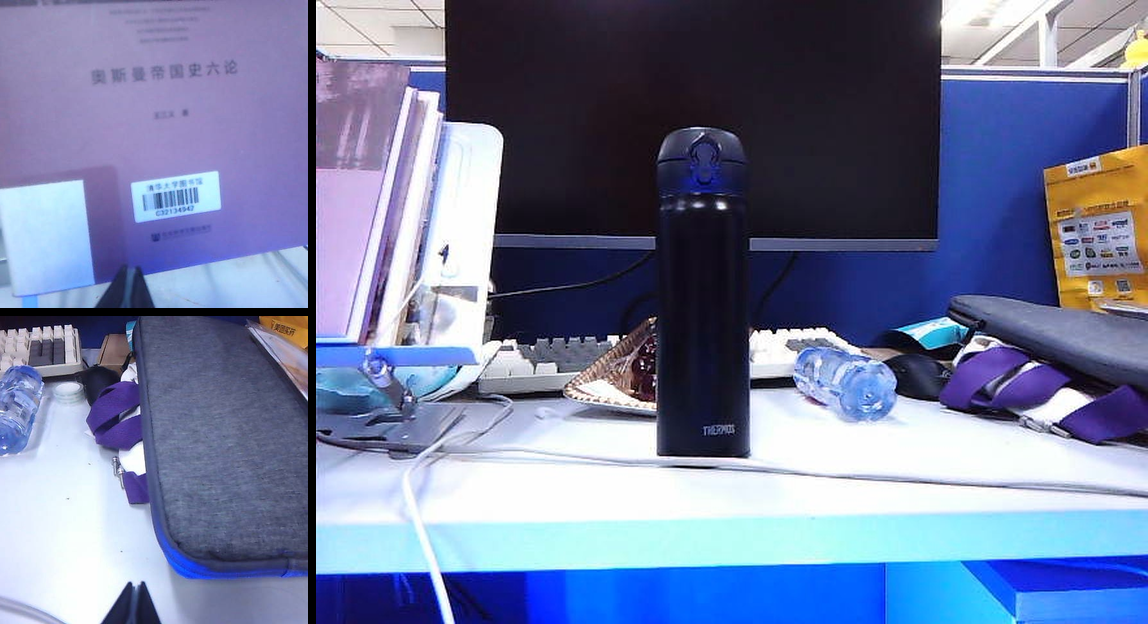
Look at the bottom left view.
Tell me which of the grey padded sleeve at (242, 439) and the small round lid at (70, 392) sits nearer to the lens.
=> The grey padded sleeve.
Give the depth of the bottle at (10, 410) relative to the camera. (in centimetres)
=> 33.4cm.
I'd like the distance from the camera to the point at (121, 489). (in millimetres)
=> 302mm.
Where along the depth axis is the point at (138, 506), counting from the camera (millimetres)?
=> 283mm.
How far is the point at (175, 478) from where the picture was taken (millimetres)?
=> 219mm.
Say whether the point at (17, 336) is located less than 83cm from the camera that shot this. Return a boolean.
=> True
